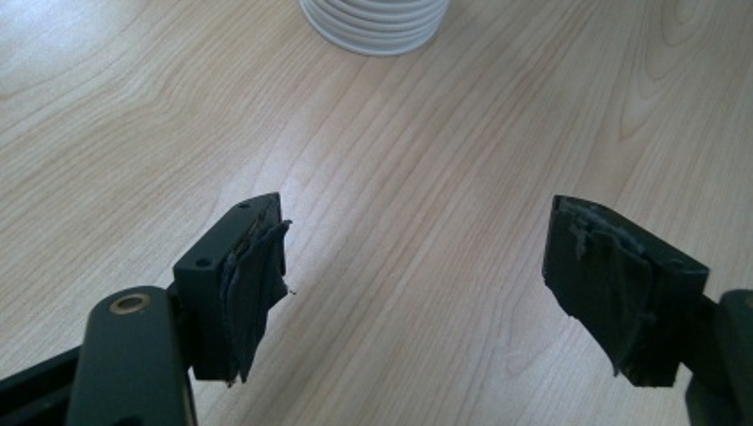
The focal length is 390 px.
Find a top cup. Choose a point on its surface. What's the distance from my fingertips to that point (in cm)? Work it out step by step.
Where the fingertips would meet: pixel (409, 238), depth ≈ 11.4 cm
Top cup: pixel (375, 27), depth ≈ 16.2 cm
Forward = object depth - fingertip depth = 16.2 - 11.4 = 4.8 cm
Right of the fingertips ≈ -1.0 cm
Down from the fingertips ≈ -8.6 cm
Straight-line distance = √(forward² + right² + down²) = √(4.8² + (-1.0)² + (-8.6)²) = 9.9 cm
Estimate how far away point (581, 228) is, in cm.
7.4
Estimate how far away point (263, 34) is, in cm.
17.5
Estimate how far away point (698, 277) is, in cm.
5.3
